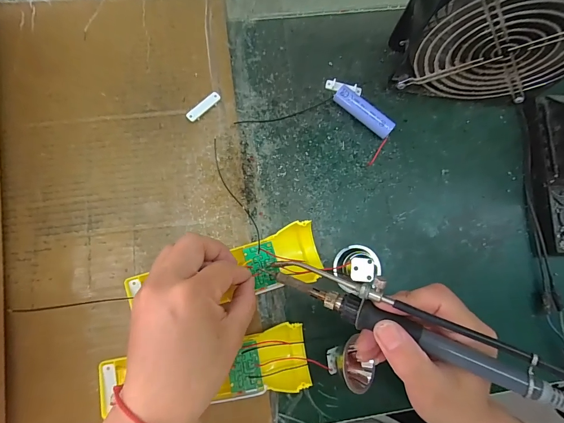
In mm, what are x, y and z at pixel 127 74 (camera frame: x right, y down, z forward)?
(-145, -129, 303)

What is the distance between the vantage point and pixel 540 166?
304mm

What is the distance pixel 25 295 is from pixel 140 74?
0.217 m

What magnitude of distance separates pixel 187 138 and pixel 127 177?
0.211 ft

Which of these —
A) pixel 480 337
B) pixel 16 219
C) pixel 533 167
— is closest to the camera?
pixel 480 337

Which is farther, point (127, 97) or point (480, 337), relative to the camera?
point (127, 97)

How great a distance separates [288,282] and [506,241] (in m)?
0.221

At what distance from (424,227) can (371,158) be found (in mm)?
83

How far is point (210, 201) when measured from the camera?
294 millimetres

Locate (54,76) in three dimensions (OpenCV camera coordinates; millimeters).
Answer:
(-211, -125, 298)

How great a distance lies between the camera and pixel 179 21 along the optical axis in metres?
0.312

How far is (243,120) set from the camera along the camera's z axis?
310 mm

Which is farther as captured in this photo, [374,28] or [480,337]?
[374,28]

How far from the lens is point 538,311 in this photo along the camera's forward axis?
29.9 centimetres

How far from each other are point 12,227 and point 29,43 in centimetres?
17.1

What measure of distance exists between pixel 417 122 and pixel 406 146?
0.087 feet

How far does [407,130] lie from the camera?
318mm

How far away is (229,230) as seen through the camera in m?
0.292

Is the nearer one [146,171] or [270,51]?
[146,171]

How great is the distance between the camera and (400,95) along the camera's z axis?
32.2cm

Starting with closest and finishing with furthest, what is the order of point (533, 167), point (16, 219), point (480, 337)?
point (480, 337) → point (16, 219) → point (533, 167)

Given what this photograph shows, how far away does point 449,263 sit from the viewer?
30.4 cm

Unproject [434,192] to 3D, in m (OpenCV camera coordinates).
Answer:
(0.148, -0.019, 0.312)
